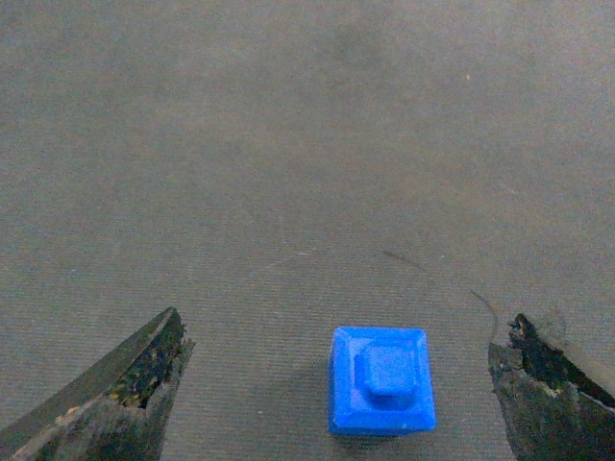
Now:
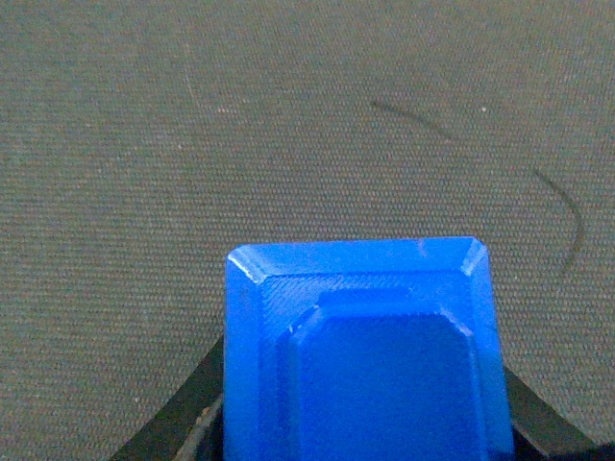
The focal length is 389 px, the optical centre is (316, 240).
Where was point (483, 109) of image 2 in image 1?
[442, 256]
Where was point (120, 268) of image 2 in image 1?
[247, 338]
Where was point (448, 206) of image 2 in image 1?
[425, 309]
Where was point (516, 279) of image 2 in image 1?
[463, 349]
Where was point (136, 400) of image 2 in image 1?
[260, 412]
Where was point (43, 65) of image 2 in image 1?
[203, 225]
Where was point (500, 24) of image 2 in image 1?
[449, 210]
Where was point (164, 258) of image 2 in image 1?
[272, 334]
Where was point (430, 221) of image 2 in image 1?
[416, 317]
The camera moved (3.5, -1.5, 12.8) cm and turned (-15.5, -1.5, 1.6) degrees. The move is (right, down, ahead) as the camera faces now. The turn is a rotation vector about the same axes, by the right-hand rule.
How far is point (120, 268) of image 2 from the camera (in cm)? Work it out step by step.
Same point in image 1: (247, 338)
Lens distortion: small
With the camera's turn undone = (247, 338) rotated by (15.5, 1.5, -1.6) degrees = (261, 232)
Disparity in x = 261 - 120 = 141 px
Pixels from centre = 261 - 316 = -55 px
Depth = (focal length · move right - pixels from centre · move ahead) / disparity = (389 · 3.5 - (-55) · 12.8) / 141 = (1361.5 - (-704)) / 141 = 2065.5 / 141 = 14.6 cm
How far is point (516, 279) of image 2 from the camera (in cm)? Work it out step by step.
Same point in image 1: (463, 349)
Lens distortion: small
With the camera's turn undone = (463, 349) rotated by (15.5, 1.5, -1.6) degrees = (471, 237)
Disparity in x = 471 - 516 = -45 px
Pixels from centre = 471 - 316 = 155 px
Depth = (focal length · move right - pixels from centre · move ahead) / disparity = (389 · 3.5 - 155 · 12.8) / (-45) = (1361.5 - 1984) / (-45) = -622.5 / (-45) = 13.8 cm
